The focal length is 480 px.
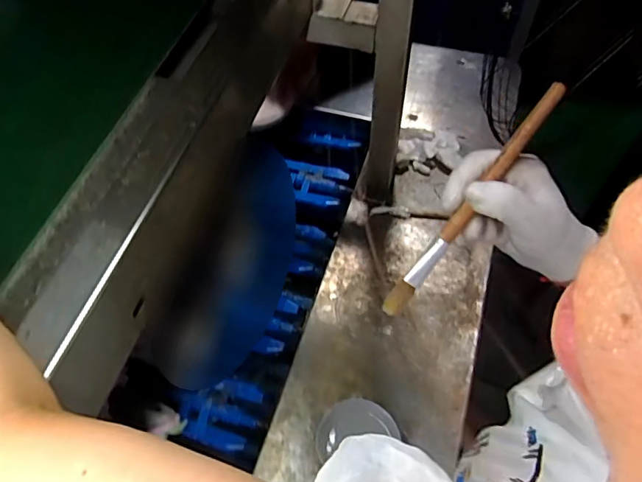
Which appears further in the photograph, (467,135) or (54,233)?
(467,135)

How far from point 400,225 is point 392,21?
31.8 cm

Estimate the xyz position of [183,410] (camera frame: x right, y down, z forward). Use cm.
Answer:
(-19.4, 23.9, 67.9)

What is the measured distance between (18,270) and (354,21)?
1.490 feet

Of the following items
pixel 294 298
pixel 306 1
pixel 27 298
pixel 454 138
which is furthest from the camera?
pixel 294 298

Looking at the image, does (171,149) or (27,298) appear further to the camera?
(171,149)

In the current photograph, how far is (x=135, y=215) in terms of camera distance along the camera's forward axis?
34.2 cm

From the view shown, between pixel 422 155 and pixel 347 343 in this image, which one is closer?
pixel 347 343

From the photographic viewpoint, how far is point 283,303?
768 millimetres

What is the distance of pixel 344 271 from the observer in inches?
29.22

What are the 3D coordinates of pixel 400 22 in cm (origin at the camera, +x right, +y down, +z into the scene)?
(9.5, -26.0, 57.4)

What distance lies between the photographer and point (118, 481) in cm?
17.8

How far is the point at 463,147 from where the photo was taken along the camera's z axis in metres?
0.851

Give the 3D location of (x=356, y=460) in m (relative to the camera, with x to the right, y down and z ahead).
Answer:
(0.012, 0.074, 0.162)

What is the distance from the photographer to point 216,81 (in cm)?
40.8

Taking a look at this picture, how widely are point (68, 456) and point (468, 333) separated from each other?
22.90 inches

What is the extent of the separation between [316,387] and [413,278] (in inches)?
13.81

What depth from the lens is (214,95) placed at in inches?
15.75

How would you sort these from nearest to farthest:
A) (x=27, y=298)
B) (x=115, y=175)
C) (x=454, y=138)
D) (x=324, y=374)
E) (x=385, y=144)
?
(x=27, y=298), (x=115, y=175), (x=324, y=374), (x=385, y=144), (x=454, y=138)

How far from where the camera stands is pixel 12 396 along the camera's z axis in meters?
0.211

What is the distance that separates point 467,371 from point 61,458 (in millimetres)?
559

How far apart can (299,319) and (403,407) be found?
20.8cm

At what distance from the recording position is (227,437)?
0.659 metres
